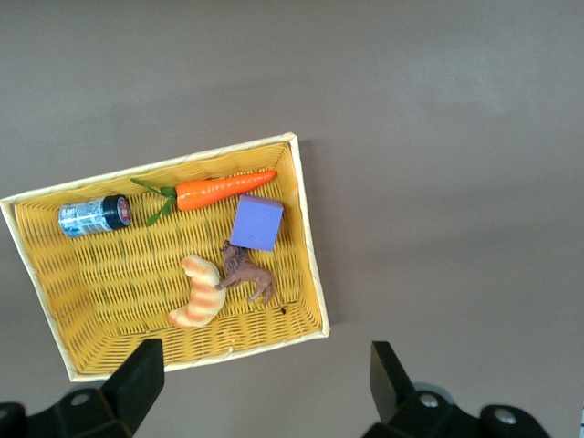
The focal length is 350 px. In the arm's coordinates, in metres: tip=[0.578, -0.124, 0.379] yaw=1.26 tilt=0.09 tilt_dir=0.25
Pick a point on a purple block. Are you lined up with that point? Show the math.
Purple block: at (258, 216)
Spot straight below the gripper: (273, 221)
Error right in the picture ≈ -0.020 m
Error up in the picture ≈ 0.006 m
Picture right, in the arm's axes = (cos(yaw), sin(yaw)) = (cos(1.26), sin(1.26)) = (0.306, 0.952)
Picture up, in the arm's axes = (-sin(yaw), cos(yaw)) = (-0.952, 0.306)
Move = error right * picture right + error up * picture up = -0.020 * (0.306, 0.952) + 0.006 * (-0.952, 0.306) = (-0.012, -0.017) m
Target = tip + move = (0.578, -0.124) + (-0.012, -0.017) = (0.566, -0.141) m
Length of the move = sqrt((-0.012)^2 + (-0.017)^2) = 0.021 m
Lined up (within 0.02 m)? 0.021 >= 0.02, so no
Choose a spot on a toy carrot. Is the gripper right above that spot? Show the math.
Toy carrot: at (192, 195)
Spot straight below the gripper: (273, 221)
Error right in the picture ≈ -0.110 m
Error up in the picture ≈ 0.033 m
Picture right, in the arm's axes = (cos(yaw), sin(yaw)) = (cos(1.26), sin(1.26)) = (0.306, 0.952)
Picture up, in the arm's axes = (-sin(yaw), cos(yaw)) = (-0.952, 0.306)
Move = error right * picture right + error up * picture up = -0.110 * (0.306, 0.952) + 0.033 * (-0.952, 0.306) = (-0.065, -0.095) m
Target = tip + move = (0.578, -0.124) + (-0.065, -0.095) = (0.513, -0.219) m
Length of the move = sqrt((-0.065)^2 + (-0.095)^2) = 0.115 m
Lined up (within 0.02 m)? 0.115 >= 0.02, so no
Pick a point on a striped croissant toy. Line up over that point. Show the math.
Striped croissant toy: at (207, 300)
Spot straight below the gripper: (273, 221)
Error right in the picture ≈ -0.099 m
Error up in the picture ≈ -0.123 m
Picture right, in the arm's axes = (cos(yaw), sin(yaw)) = (cos(1.26), sin(1.26)) = (0.306, 0.952)
Picture up, in the arm's axes = (-sin(yaw), cos(yaw)) = (-0.952, 0.306)
Move = error right * picture right + error up * picture up = -0.099 * (0.306, 0.952) + (-0.123) * (-0.952, 0.306) = (0.087, -0.132) m
Target = tip + move = (0.578, -0.124) + (0.087, -0.132) = (0.665, -0.256) m
Length of the move = sqrt(0.087^2 + (-0.132)^2) = 0.158 m
Lined up before the move (within 0.02 m)? 0.158 >= 0.02, so no
